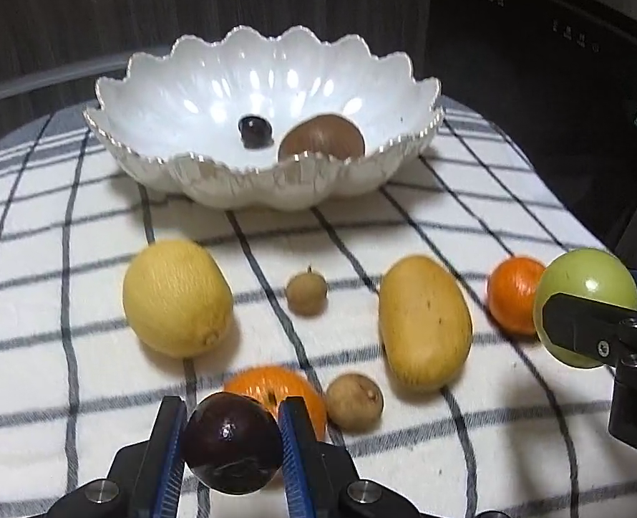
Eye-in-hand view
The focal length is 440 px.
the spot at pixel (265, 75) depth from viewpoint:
435 mm.
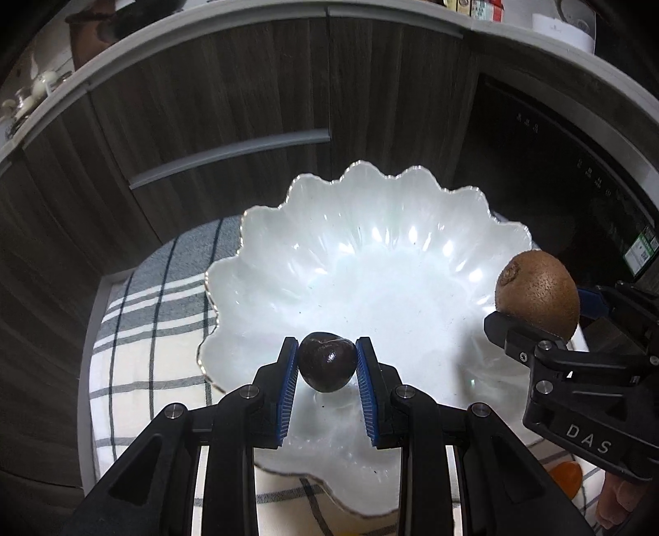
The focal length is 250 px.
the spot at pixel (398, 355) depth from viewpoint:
193 mm.
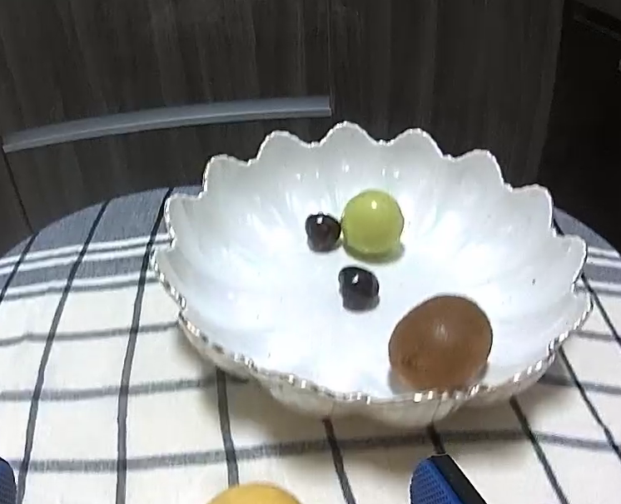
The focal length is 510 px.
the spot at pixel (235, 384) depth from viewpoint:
306 mm.
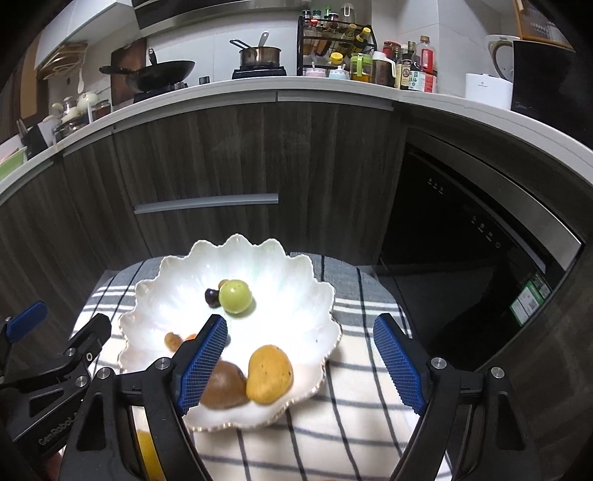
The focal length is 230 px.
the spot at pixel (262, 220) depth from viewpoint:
807 mm.
